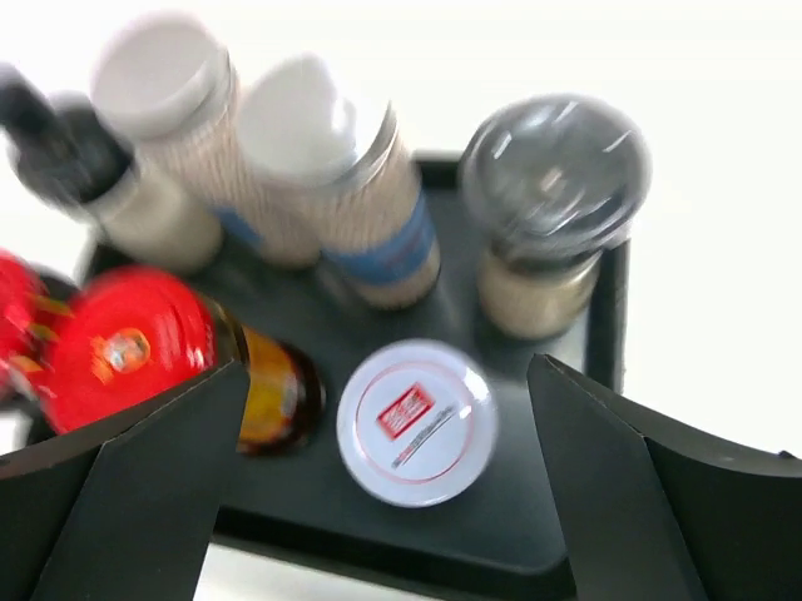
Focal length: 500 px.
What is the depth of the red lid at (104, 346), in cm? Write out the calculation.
True size ~ 6.3 cm
Edge pixels: (46, 375), (200, 301)
Size in pixels = sqrt((200 - 46)**2 + (375 - 301)**2) = 171 px
Depth = focal length * true size / size in pixels = 500 * 6.3 / 171 = 18.4 cm
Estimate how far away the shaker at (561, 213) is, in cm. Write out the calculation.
True size ~ 5.3 cm
Edge pixels: (485, 227), (643, 199)
Size in pixels = sqrt((643 - 485)**2 + (227 - 199)**2) = 160 px
Depth = focal length * true size / size in pixels = 500 * 5.3 / 160 = 16.6 cm
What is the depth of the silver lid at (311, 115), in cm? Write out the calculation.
True size ~ 4.6 cm
Edge pixels: (272, 178), (340, 71)
Size in pixels = sqrt((340 - 272)**2 + (178 - 71)**2) = 127 px
Depth = focal length * true size / size in pixels = 500 * 4.6 / 127 = 18.1 cm
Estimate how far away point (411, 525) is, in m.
0.27
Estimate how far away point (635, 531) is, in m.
0.08
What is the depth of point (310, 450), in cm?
28.9
